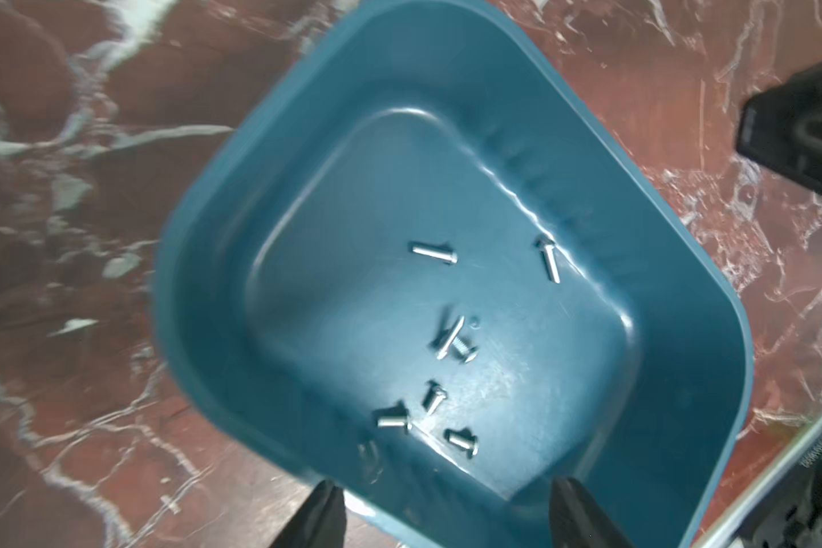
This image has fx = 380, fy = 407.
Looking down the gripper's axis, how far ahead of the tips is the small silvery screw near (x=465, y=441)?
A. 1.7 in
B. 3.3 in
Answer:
B.
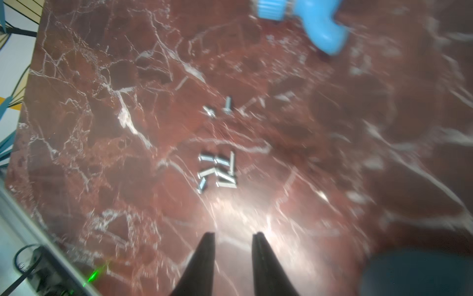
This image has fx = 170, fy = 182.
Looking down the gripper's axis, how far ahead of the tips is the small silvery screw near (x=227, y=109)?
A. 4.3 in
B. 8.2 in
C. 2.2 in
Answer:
A.
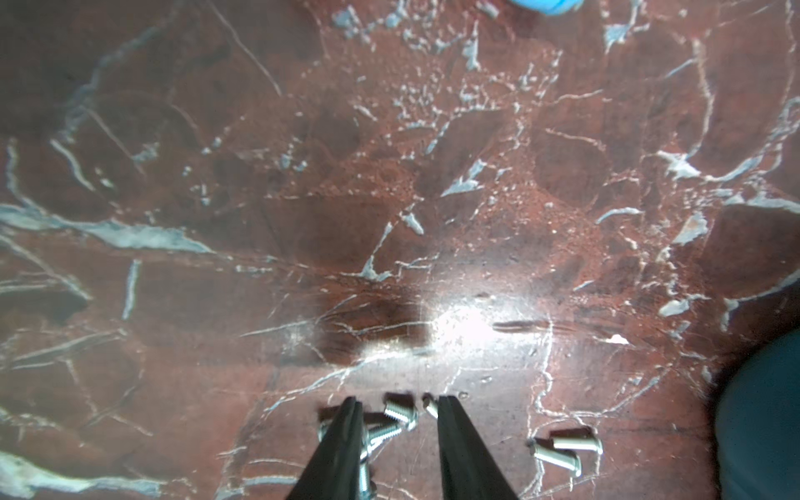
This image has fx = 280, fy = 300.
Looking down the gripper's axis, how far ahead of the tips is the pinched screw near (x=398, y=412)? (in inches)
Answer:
0.6 in.
